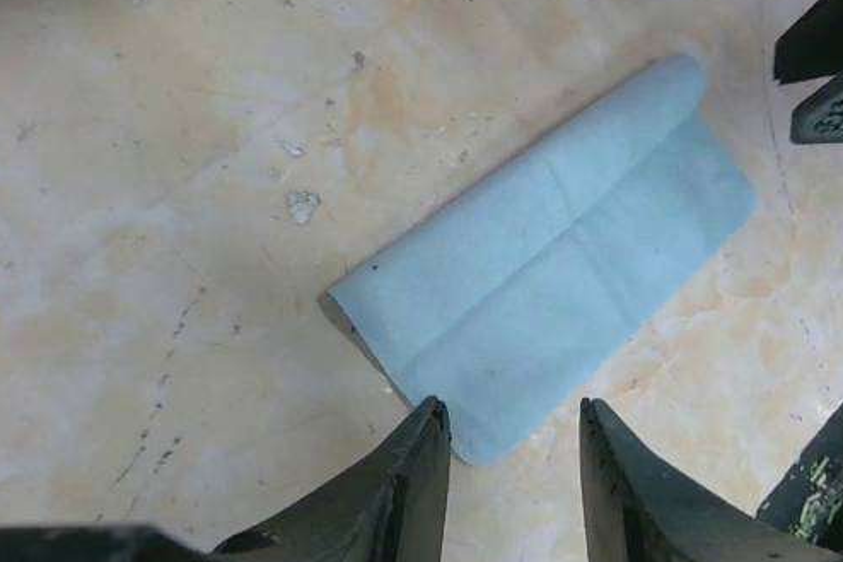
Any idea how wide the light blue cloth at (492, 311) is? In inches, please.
approximately 2.5 inches
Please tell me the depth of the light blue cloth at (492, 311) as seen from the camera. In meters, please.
approximately 0.191 meters
